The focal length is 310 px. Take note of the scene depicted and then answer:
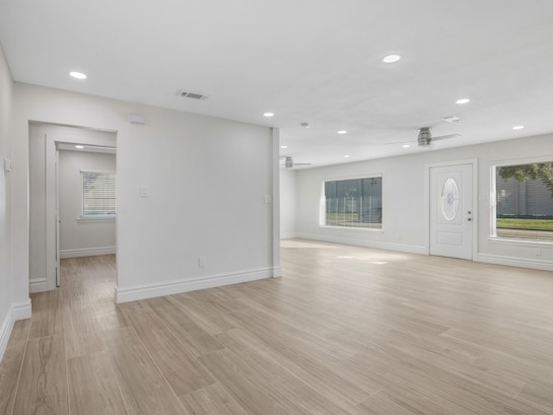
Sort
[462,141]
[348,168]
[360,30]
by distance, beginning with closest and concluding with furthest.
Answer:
[360,30] → [462,141] → [348,168]

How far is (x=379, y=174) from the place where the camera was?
8.82m

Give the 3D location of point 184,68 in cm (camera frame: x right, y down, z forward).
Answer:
(-92, -138, 309)

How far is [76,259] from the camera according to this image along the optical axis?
7.12 m

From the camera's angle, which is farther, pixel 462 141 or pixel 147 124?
pixel 462 141

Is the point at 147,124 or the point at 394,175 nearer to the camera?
the point at 147,124

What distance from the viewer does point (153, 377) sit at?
2278 mm

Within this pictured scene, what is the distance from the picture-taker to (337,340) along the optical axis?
289cm

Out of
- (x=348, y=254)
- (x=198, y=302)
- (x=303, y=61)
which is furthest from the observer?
(x=348, y=254)

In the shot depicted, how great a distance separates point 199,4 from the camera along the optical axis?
6.93ft

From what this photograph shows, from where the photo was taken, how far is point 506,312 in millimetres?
3632

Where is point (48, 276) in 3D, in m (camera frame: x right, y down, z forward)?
(-3.36, 1.02, 4.58)

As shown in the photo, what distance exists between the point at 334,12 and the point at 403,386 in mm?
2650

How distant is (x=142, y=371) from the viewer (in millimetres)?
2363

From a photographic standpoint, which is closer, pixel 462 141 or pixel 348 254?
pixel 462 141

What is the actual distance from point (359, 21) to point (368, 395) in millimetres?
2617

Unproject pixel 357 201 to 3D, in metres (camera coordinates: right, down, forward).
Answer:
(2.51, -0.19, 9.65)

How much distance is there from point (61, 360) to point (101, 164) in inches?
243

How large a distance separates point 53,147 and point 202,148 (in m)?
2.16

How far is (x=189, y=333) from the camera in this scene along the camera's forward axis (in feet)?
10.0

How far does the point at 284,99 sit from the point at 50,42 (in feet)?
7.93

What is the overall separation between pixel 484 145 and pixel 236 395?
706 cm

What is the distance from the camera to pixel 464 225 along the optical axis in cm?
697
